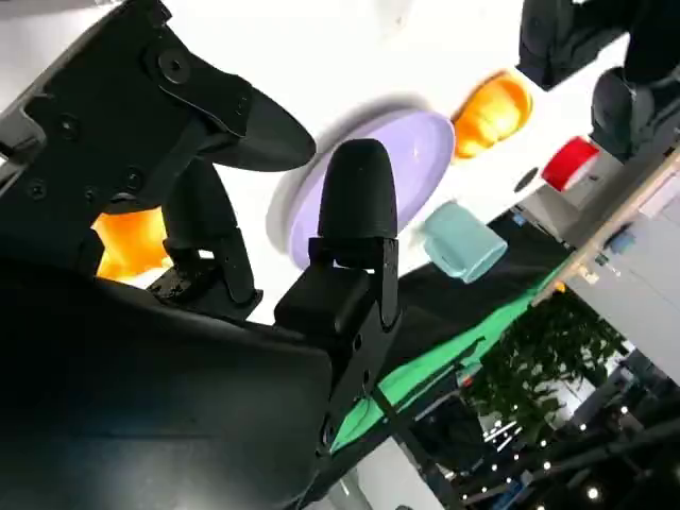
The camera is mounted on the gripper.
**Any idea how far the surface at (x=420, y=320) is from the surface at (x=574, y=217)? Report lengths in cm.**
206.4 cm

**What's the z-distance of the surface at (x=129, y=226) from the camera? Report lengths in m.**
0.224 m

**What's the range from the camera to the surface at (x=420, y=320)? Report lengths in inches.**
35.9 in

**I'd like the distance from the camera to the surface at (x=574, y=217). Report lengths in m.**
2.511 m

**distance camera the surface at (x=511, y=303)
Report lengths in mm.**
1076 mm

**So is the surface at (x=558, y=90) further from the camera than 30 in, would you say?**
no

